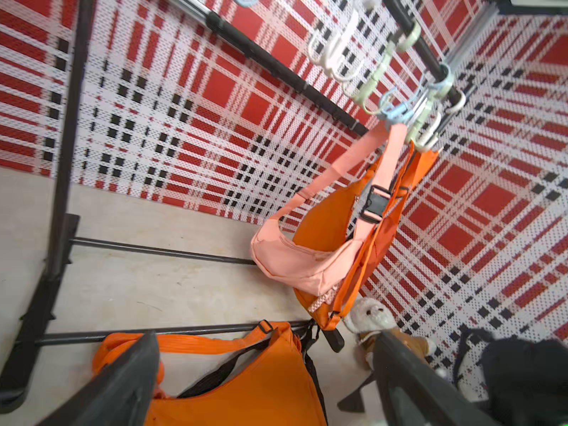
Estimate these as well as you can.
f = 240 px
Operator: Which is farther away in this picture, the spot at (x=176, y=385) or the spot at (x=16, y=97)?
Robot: spot at (x=16, y=97)
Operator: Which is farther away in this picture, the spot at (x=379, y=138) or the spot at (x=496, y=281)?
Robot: spot at (x=496, y=281)
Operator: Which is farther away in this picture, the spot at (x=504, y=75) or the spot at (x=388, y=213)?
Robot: spot at (x=504, y=75)
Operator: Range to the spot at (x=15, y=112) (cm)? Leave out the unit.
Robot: 44.8
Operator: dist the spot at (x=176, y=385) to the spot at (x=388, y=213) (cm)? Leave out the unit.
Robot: 50.3
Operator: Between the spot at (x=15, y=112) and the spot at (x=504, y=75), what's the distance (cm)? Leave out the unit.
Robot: 125.8
